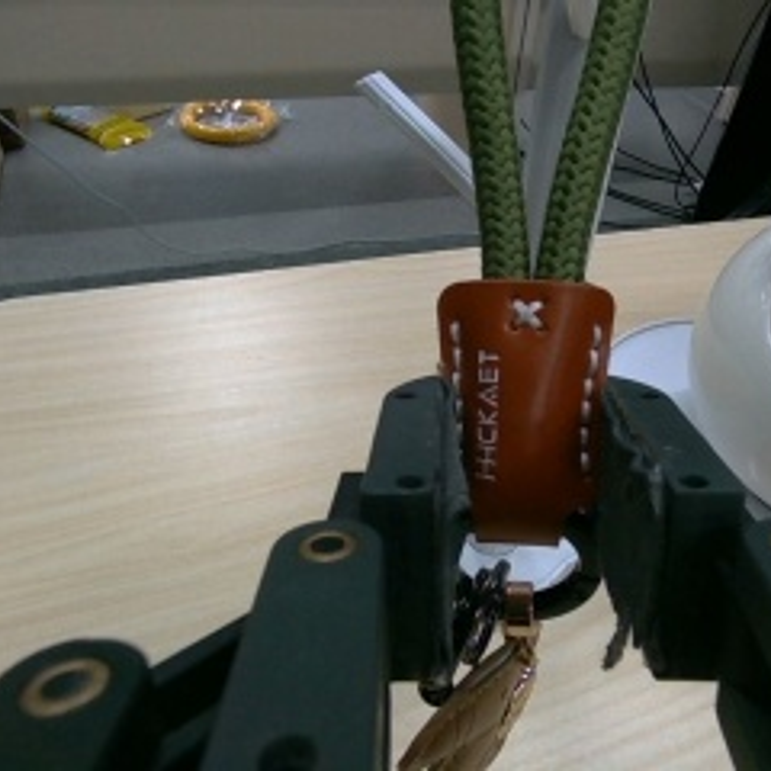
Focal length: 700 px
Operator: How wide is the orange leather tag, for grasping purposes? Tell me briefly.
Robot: About 0.020 meters, judging by the image.
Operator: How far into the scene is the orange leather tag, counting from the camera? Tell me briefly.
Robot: Somewhere near 0.096 meters.
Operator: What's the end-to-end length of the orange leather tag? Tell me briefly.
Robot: Probably 0.038 meters.
